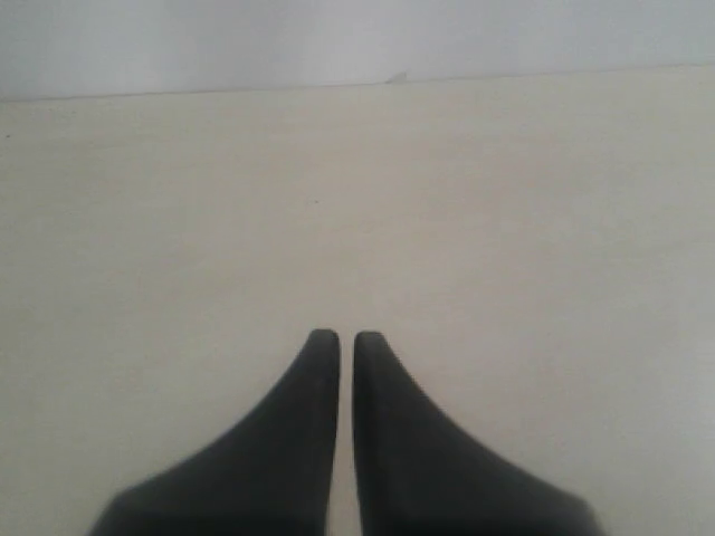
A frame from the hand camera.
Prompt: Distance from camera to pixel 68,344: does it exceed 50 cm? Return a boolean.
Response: false

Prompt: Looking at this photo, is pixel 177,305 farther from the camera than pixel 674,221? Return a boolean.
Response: false

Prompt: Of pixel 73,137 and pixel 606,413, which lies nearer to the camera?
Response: pixel 606,413

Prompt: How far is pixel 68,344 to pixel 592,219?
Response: 35.8 cm

